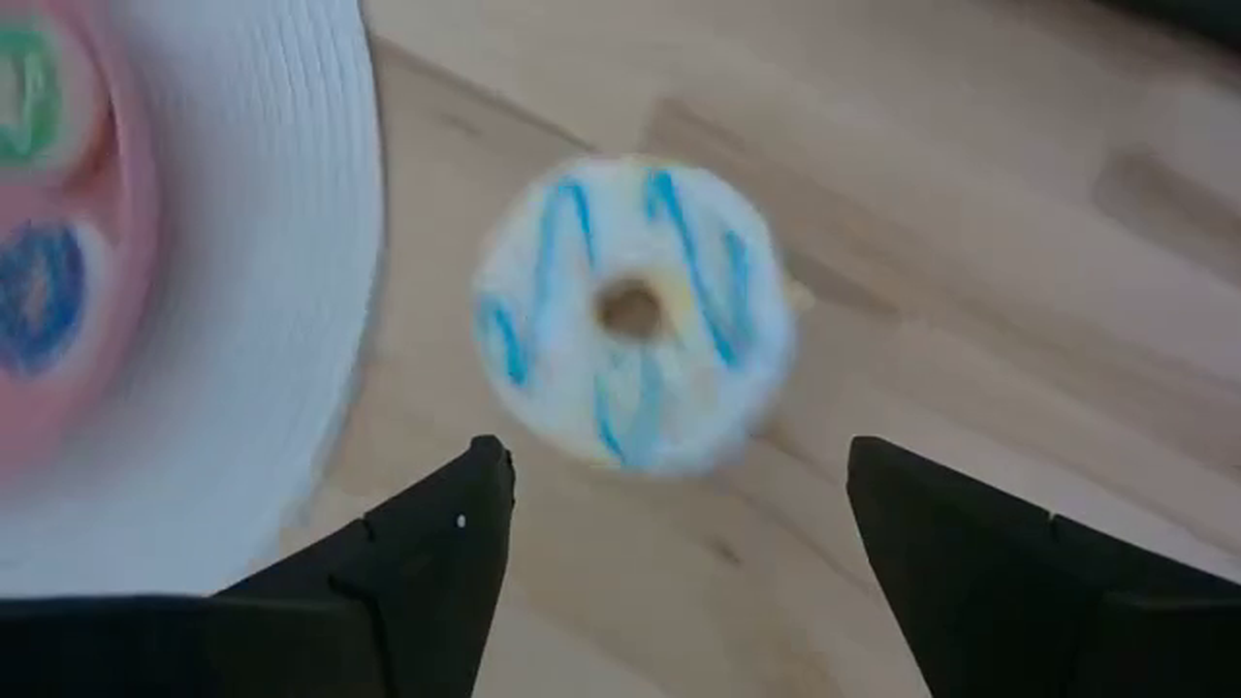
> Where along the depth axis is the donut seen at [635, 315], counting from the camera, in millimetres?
It's about 158 millimetres away.
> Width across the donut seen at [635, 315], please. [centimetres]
I'd put it at 8 centimetres.
